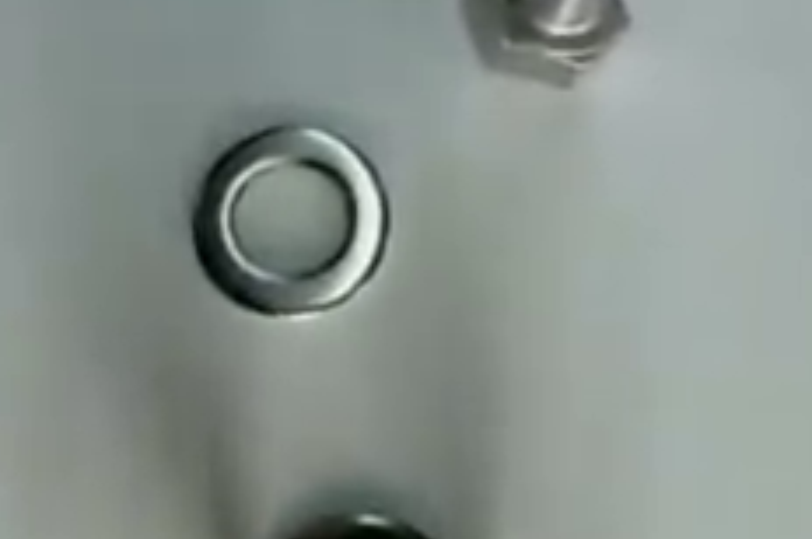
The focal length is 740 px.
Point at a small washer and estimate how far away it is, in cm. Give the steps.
Position in the image: (267, 292)
Edge pixels: (194, 222), (386, 222)
Size in pixels = 386 - 194 = 192 px
Actual size ≈ 3.5 cm
Distance from the camera = focal length × actual size / size in pixels = 740 × 3.5 / 192 = 13.5 cm
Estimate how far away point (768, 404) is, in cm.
12.6
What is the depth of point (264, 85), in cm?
14.1
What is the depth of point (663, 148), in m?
0.14
